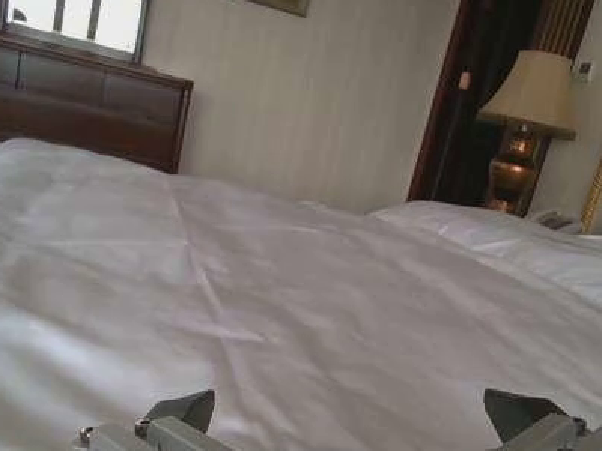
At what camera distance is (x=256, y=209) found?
1.18 metres

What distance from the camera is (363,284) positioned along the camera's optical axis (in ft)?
2.69

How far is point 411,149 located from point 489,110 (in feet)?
4.26

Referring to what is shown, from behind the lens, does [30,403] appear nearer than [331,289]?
Yes

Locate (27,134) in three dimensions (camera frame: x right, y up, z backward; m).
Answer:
(-1.225, 0.405, -2.731)

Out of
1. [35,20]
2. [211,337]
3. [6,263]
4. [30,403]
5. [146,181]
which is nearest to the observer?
[30,403]

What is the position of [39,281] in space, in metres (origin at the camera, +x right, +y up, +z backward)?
(-0.241, -0.053, -0.553)

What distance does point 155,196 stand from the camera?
1.05 m

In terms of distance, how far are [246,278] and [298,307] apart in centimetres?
8.4

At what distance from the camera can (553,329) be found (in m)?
0.81

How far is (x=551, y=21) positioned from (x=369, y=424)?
2.90 m

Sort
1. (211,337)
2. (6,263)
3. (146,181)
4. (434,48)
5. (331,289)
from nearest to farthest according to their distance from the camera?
(211,337) < (6,263) < (331,289) < (146,181) < (434,48)

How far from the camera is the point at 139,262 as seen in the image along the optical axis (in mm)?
679

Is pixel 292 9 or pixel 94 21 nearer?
pixel 94 21

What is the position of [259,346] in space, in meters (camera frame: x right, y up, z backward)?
(-0.035, -0.104, -0.505)

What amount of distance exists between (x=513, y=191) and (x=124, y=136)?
180.8 cm

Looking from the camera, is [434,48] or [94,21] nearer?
[94,21]

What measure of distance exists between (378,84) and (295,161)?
696 mm

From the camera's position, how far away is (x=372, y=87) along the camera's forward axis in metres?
3.68

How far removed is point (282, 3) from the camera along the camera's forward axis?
11.151ft

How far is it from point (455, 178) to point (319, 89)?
1.03 meters

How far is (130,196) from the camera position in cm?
100.7

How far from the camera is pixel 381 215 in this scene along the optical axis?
71.50 inches
